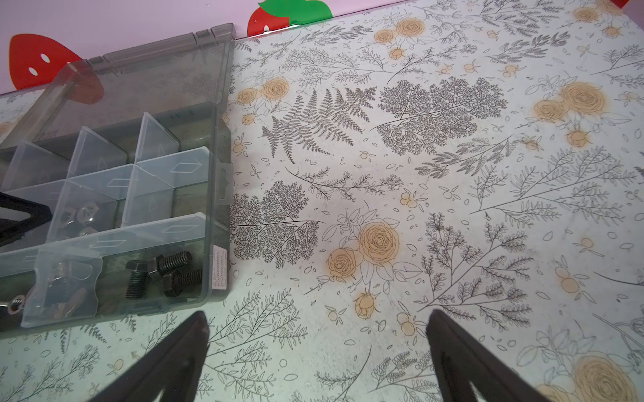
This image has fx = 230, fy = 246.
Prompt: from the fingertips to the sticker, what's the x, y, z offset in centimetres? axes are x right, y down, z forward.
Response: (-8.8, 0.0, 11.1)

